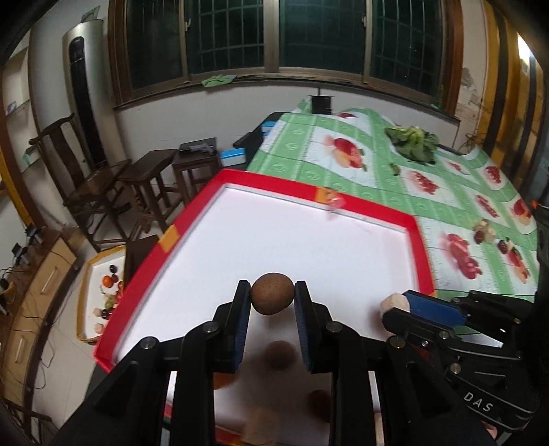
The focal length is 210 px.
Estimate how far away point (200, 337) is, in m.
0.072
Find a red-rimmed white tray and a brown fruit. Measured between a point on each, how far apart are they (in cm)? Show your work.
Red-rimmed white tray: at (355, 254), depth ≈ 20.9 cm
Brown fruit: at (273, 288), depth ≈ 11.5 cm
Gap across the image ≈ 8.7 cm
Depth gap = 20.9 - 11.5 = 9.4 cm
Straight-line distance = √(gap across the image² + depth gap²) = √(8.7² + 9.4²) = 12.8 cm
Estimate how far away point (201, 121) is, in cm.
129.0
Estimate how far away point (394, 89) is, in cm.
100.1
